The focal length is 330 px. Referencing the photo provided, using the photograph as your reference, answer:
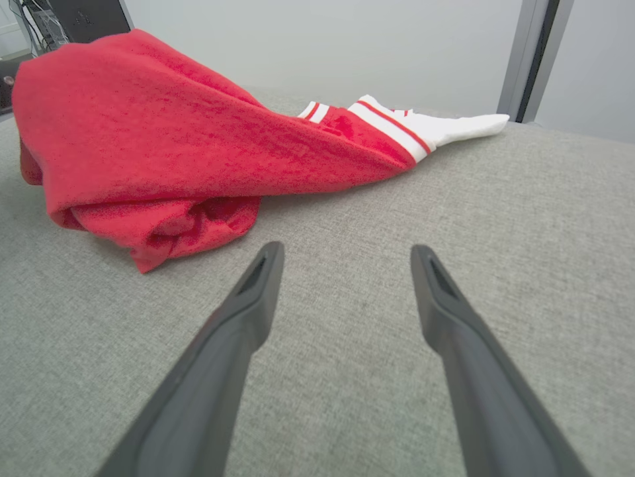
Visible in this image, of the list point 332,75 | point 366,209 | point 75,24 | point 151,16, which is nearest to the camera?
point 366,209

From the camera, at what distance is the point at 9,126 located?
0.37m

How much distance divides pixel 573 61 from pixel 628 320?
496 mm

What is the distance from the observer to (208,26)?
0.76 metres

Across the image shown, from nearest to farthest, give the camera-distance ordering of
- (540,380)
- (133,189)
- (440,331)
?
(440,331) → (540,380) → (133,189)

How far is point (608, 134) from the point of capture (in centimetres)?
45.7

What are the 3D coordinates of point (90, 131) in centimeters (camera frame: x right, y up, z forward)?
(-10.8, 5.1, 16.2)

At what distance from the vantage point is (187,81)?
0.16 metres

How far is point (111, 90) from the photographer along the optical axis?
0.536 feet

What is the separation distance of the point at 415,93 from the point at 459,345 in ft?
2.01

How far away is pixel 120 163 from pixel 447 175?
0.618 feet

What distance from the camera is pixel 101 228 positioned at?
16.2 cm

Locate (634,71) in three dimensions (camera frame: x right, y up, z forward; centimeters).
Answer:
(44.9, 23.7, 39.6)

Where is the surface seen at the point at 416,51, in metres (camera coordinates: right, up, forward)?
(0.173, 0.329, 0.545)

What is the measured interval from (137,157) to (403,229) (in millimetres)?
138

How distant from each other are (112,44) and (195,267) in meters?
0.12

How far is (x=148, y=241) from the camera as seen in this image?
16.5 cm

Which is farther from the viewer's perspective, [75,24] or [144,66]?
[75,24]

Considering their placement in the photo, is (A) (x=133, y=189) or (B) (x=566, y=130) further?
(B) (x=566, y=130)

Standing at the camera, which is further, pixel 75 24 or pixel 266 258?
pixel 75 24

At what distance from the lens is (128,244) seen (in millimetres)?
163

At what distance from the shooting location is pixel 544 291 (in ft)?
0.45

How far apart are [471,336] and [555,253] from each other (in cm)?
11.9
